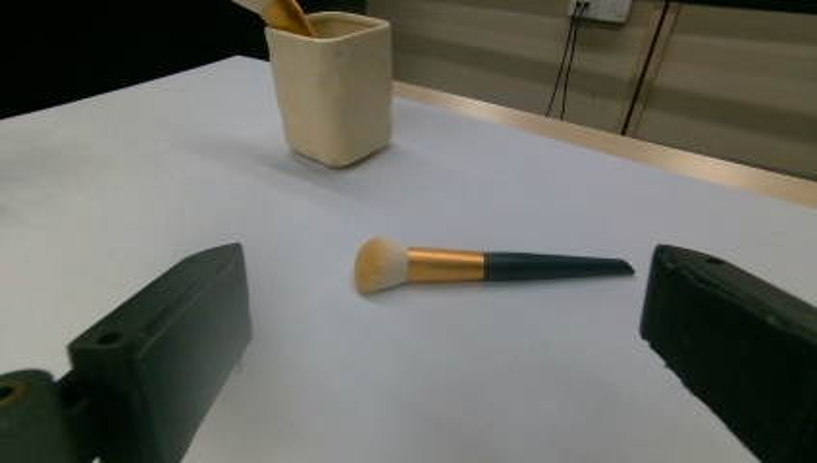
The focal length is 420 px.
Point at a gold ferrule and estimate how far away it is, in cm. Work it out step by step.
Position in the image: (438, 265)
Edge pixels: (409, 264), (482, 264)
Size in the image = 482 - 409 = 73 px
Physical size ≈ 4.4 cm
Depth = focal length · physical size / size in the image = 420 · 4.4 / 73 = 25.3 cm
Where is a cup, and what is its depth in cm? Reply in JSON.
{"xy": [332, 64], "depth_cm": 30.7}
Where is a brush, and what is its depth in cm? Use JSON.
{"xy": [390, 265], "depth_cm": 24.3}
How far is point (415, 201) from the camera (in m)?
0.329
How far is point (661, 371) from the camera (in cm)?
20.9
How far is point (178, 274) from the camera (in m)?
0.076
